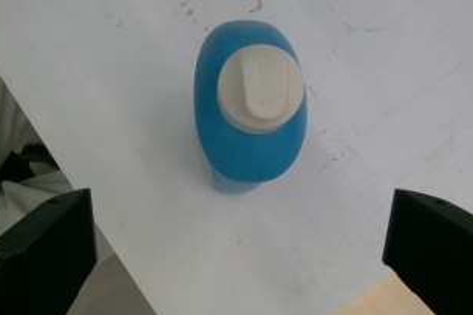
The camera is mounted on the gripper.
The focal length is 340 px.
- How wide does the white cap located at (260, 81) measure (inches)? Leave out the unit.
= 1.2
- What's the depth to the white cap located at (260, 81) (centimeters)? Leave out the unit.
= 11.8
